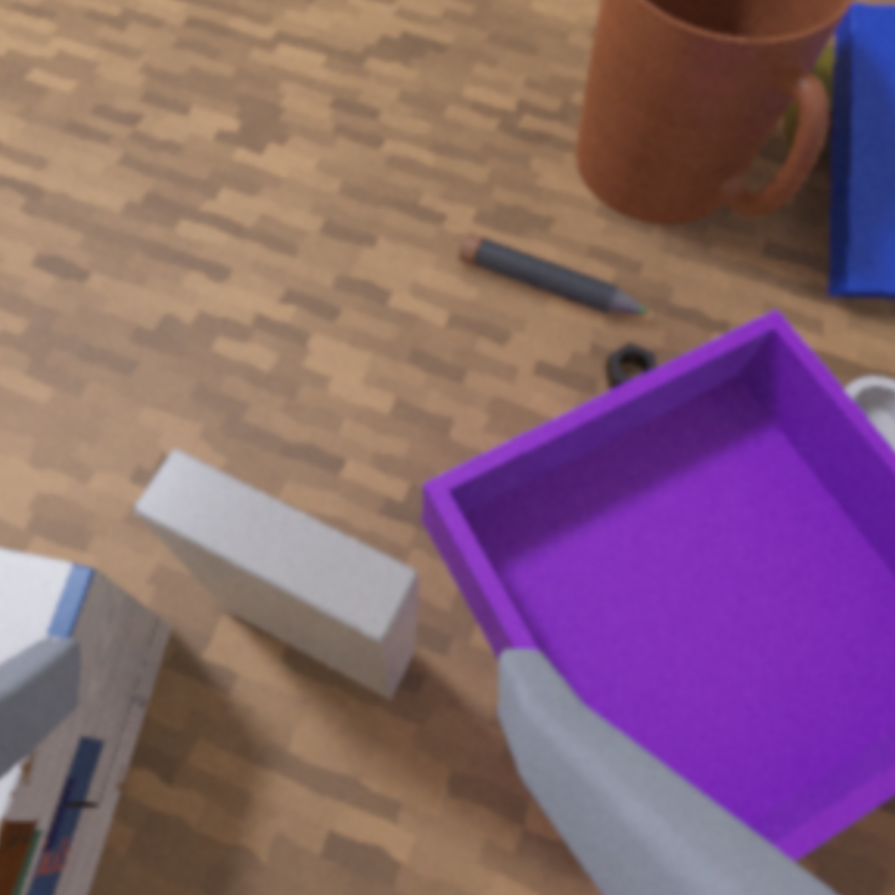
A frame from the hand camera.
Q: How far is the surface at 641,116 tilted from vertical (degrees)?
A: approx. 3 degrees
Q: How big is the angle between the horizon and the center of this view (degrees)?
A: approx. 67 degrees
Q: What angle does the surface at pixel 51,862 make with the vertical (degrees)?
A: approx. 0 degrees
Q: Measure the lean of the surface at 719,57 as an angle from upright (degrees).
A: approx. 1 degree
